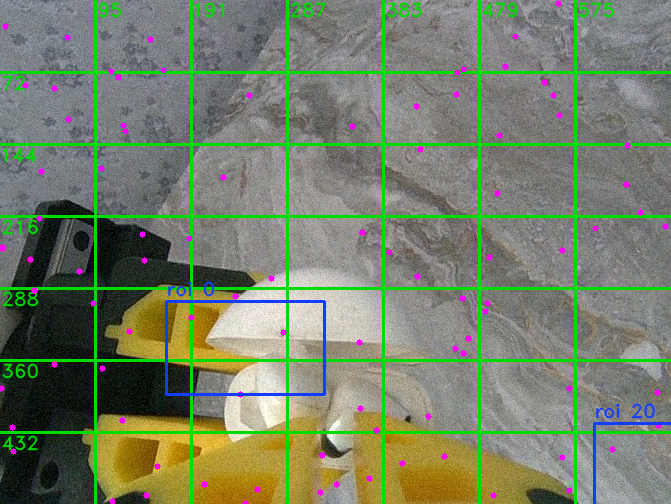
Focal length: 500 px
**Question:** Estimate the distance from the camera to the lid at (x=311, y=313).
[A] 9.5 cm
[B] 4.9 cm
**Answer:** A

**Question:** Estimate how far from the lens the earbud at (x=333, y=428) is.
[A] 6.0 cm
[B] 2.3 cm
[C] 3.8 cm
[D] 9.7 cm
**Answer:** D

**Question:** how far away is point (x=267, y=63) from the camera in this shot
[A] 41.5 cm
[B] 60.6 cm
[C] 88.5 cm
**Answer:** B

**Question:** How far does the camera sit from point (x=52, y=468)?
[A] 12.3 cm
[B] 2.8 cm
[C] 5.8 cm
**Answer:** A

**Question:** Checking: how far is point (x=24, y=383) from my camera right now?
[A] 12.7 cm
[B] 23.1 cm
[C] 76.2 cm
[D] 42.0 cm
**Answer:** A

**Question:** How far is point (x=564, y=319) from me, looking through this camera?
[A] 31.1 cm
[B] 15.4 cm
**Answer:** A

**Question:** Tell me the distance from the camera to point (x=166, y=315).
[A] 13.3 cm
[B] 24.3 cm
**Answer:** A

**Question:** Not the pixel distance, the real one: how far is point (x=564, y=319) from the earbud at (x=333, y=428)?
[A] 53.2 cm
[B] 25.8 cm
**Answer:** B

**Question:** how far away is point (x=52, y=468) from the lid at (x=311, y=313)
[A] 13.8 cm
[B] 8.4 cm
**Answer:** B

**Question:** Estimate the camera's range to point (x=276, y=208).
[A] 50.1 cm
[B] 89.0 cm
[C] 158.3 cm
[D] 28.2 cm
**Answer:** A

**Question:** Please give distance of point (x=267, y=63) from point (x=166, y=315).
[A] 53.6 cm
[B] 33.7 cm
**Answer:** A

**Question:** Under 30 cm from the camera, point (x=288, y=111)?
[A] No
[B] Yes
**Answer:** A

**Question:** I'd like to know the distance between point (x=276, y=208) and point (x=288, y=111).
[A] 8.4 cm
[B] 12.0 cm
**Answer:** B

